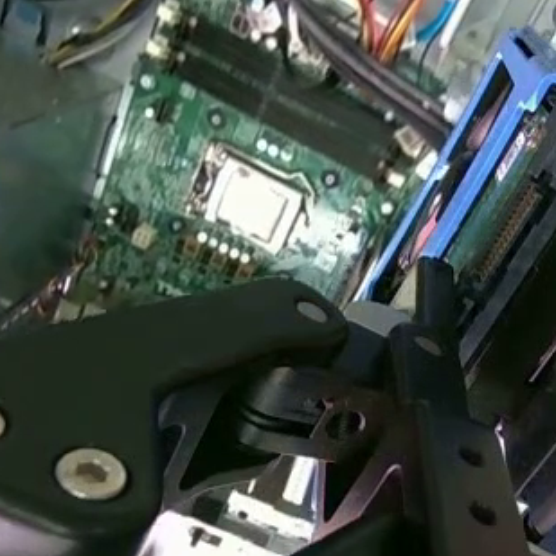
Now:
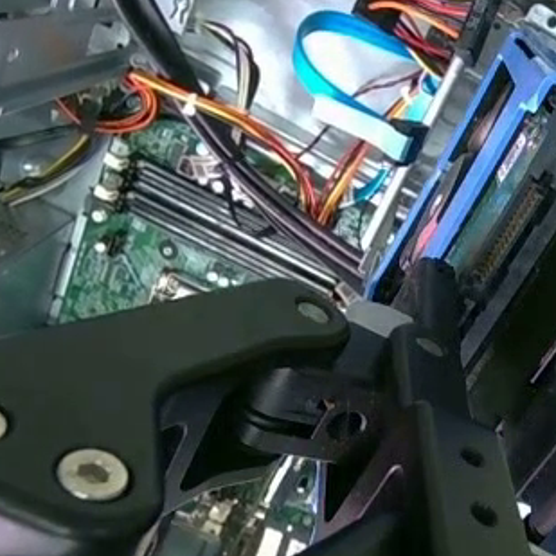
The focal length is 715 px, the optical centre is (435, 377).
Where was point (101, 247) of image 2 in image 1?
[150, 112]
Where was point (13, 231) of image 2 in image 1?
[62, 89]
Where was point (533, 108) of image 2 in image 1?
moved
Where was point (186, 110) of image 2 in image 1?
out of view
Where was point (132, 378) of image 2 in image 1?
on the gripper
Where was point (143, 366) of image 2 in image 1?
on the gripper
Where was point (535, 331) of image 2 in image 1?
moved
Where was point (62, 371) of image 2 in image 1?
on the gripper
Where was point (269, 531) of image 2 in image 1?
hidden
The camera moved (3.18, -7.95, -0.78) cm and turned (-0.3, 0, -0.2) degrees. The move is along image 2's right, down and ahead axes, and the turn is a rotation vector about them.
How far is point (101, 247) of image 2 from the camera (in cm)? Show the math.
In image 1: (150, 112)
Lens distortion: small
Corrected for the turn = (150, 112) rotated by (0.3, 0, 0.2) degrees = (150, 107)
Shift in y = 107 − 247 = -140 px
Pixels from centre = 107 − 377 = -270 px
Depth = (focal length × move down − pixels from centre × move ahead) ÷ shift = (715 × (-7.95) − (-270) × (-0.78)) ÷ (-140) = (-5684.25 − 210.6) ÷ (-140) = -5894.85 ÷ (-140) = 42.1 cm
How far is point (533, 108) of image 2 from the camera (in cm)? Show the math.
In image 1: it moved, so can't triangulate
Depth by eye ≈ 13.6 cm
